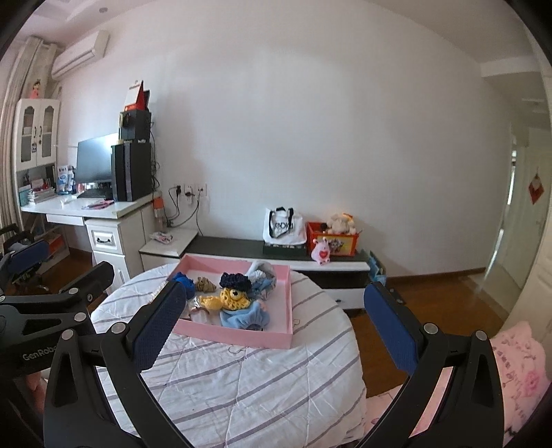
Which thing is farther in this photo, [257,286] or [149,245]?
[149,245]

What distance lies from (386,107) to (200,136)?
144.8 cm

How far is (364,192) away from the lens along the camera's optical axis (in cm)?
153.0

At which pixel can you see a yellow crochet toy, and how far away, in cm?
(235, 297), 42.0 cm

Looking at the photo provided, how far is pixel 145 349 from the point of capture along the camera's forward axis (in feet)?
0.204

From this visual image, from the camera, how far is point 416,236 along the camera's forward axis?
165.9 cm

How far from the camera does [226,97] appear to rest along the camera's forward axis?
51.42 inches

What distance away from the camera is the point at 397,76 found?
1224 millimetres

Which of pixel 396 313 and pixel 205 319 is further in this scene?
pixel 205 319

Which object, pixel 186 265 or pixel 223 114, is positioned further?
pixel 223 114

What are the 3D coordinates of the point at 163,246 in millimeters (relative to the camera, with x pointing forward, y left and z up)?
(1314, 747, -161)

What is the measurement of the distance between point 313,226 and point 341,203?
0.910ft

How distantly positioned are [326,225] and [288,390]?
1350mm

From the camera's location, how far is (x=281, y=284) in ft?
1.842

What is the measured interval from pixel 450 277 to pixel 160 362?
2.861 m

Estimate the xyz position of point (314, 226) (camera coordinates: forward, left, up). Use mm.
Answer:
(1561, -307, -32)

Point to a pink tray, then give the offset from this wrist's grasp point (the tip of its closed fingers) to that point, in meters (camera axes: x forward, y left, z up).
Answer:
(238, 336), offset (0.216, 0.064, -0.171)

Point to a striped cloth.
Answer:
(248, 379)

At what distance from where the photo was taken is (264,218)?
158.1cm

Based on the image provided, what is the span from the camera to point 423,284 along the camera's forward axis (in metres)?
1.816

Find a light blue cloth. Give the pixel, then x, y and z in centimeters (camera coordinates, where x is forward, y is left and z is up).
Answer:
(244,317), at (36.7, 5.2, -17.7)
